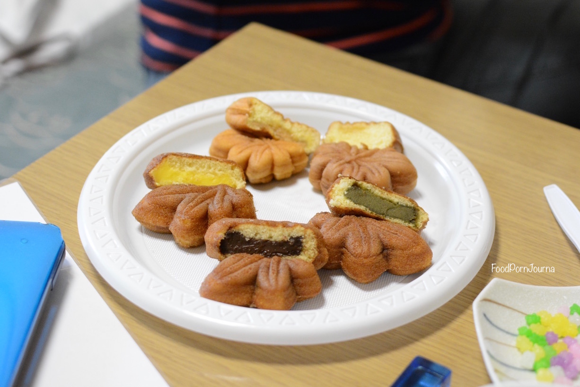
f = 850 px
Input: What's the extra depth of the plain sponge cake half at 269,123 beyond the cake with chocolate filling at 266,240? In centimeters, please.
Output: 10.0 centimetres
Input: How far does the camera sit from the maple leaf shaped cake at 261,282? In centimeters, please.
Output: 42.5 centimetres
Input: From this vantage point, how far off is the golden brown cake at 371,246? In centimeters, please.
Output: 45.0 centimetres
